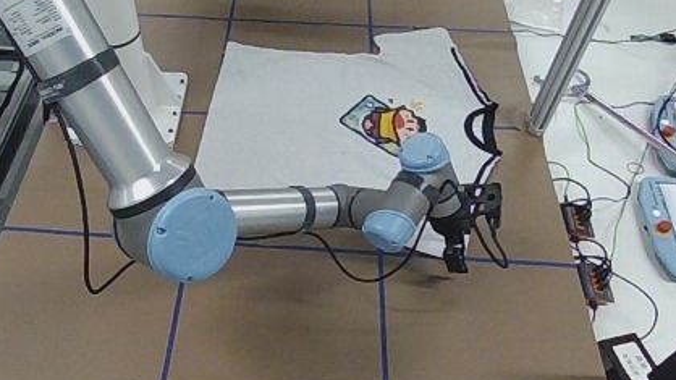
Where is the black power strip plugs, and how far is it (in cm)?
(595, 277), 128.7 cm
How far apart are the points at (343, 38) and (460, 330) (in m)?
0.94
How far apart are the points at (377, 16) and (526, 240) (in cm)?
84.0
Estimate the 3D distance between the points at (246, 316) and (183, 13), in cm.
103.0
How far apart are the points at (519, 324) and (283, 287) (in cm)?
46.0
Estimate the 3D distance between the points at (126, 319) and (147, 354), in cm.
9.0
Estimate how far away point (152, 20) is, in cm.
170.9
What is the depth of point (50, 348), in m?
1.11
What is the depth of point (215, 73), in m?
1.58
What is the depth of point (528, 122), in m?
1.43
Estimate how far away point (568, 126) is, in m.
1.62
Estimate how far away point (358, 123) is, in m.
1.46
